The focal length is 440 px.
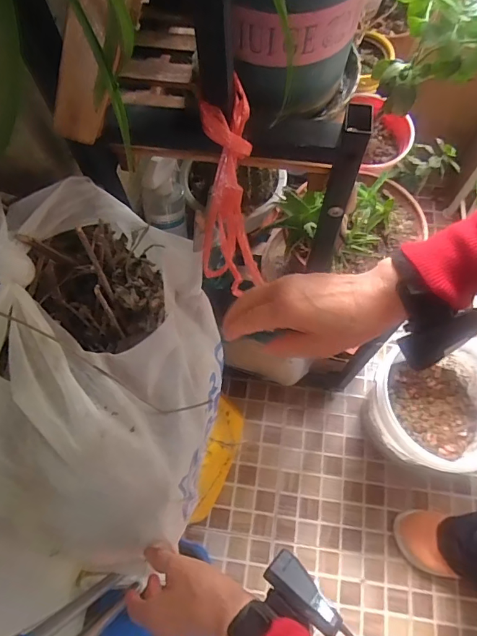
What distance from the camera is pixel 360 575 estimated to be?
105.4cm

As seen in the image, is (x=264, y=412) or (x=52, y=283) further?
(x=264, y=412)

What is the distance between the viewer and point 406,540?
3.352 feet

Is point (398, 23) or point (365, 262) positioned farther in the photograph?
point (398, 23)

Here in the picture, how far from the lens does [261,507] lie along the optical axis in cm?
111.1

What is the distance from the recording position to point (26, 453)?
0.36 meters

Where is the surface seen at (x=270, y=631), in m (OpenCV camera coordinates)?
(0.025, 0.238, 0.353)

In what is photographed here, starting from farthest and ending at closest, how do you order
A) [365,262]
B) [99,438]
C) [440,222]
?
[440,222] → [365,262] → [99,438]

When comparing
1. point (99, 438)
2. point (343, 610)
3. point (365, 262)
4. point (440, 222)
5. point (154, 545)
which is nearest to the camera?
point (99, 438)

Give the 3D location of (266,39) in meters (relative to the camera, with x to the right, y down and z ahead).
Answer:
(0.023, -0.228, 0.345)

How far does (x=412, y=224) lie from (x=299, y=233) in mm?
200

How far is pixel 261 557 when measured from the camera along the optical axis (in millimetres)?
1073

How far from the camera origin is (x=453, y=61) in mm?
599

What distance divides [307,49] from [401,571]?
1.11 metres

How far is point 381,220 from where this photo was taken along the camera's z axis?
644 mm

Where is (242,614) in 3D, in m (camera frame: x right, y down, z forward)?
(0.004, 0.237, 0.371)

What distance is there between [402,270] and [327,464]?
0.91 m

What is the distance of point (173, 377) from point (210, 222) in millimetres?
144

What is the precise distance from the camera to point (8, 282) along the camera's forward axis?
35.9 centimetres

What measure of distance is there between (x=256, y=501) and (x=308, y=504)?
0.13 metres

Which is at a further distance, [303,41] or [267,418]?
[267,418]

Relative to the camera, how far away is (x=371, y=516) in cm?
109.6

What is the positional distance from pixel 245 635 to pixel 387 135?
2.500ft
